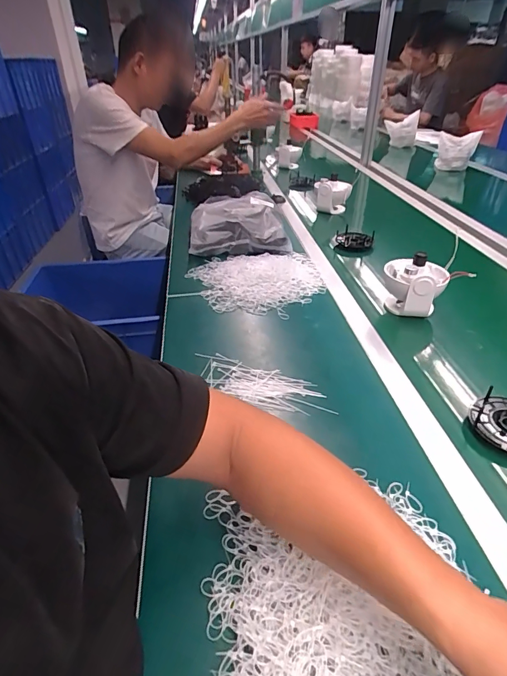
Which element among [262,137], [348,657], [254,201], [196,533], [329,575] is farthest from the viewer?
[262,137]

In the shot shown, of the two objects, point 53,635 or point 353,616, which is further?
point 353,616

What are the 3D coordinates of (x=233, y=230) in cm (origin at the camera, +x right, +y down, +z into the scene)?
(-5.1, -26.7, 99.0)

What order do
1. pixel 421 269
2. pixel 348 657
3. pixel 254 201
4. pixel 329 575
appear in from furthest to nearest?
pixel 254 201
pixel 421 269
pixel 329 575
pixel 348 657

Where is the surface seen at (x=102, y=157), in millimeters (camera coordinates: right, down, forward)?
(-513, -613, 1351)

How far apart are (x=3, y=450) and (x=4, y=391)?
0.03 meters

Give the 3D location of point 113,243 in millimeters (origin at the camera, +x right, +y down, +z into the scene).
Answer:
(-536, -362, 1516)

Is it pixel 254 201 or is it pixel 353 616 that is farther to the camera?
pixel 254 201

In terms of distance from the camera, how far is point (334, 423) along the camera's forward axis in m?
0.56

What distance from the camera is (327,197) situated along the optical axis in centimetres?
129.1

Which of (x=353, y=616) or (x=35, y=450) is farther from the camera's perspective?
(x=353, y=616)

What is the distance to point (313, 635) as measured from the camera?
1.070ft

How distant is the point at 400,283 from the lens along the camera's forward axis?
75.1 centimetres

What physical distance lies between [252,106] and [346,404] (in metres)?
1.15

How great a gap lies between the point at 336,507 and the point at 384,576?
54 mm

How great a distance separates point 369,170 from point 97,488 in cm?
183.1

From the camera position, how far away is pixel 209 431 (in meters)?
0.35

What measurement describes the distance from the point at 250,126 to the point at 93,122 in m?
0.53

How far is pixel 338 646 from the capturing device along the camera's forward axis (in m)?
0.32

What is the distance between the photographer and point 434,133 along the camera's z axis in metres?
2.34

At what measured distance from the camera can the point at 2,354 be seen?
229 mm

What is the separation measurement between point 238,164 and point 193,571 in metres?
1.49

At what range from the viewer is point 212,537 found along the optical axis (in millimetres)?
422
